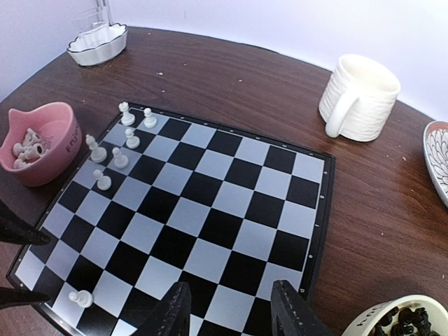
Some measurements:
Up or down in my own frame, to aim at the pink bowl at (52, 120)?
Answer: Up.
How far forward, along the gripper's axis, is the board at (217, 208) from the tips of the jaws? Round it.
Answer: Roughly 12 cm.
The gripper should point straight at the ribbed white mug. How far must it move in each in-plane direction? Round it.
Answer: 15 cm right; 6 cm up.
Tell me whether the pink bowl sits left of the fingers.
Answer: Yes.
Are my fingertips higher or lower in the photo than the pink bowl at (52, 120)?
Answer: Lower.
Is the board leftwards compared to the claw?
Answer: Yes.
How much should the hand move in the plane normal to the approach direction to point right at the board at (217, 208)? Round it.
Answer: 1 cm left; 4 cm down.
